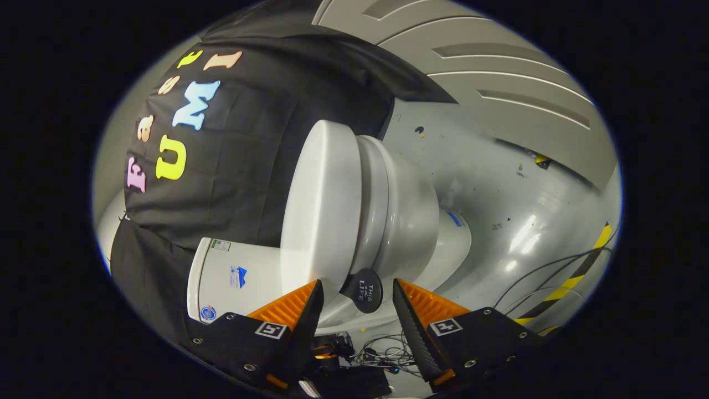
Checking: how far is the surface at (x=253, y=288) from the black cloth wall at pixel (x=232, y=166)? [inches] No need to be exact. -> 33 in
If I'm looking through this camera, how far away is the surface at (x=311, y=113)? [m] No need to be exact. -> 0.84 m
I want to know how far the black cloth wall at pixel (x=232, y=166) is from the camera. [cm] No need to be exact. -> 83 cm
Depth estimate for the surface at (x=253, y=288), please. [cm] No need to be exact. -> 37 cm
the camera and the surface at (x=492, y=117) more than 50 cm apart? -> No
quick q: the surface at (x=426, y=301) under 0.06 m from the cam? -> No
